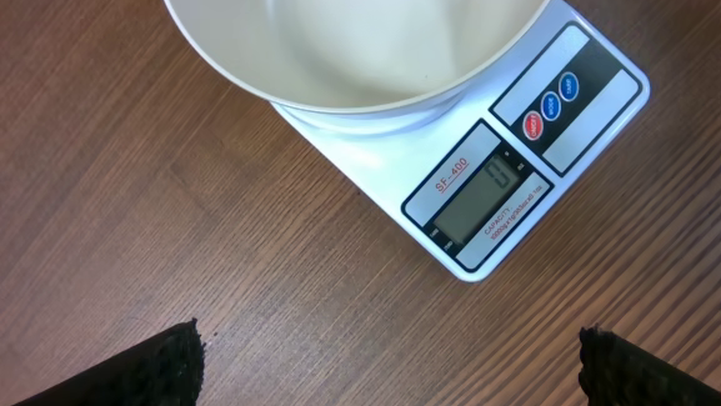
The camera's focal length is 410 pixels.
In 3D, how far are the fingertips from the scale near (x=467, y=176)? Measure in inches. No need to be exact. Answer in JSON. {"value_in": 6}
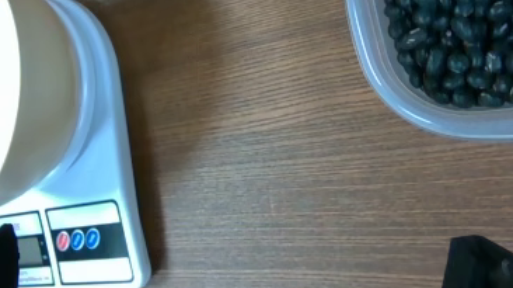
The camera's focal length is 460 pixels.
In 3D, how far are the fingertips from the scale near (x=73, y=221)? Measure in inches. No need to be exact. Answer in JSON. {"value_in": 10}
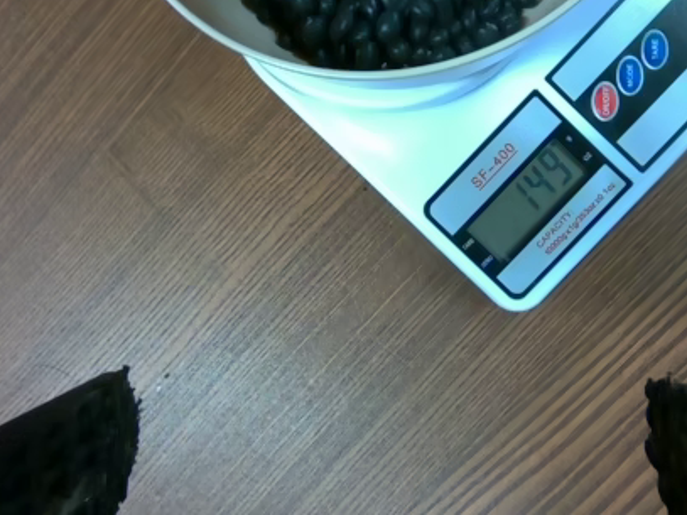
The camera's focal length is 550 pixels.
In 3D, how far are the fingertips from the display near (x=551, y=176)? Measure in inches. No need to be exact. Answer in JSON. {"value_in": 6}
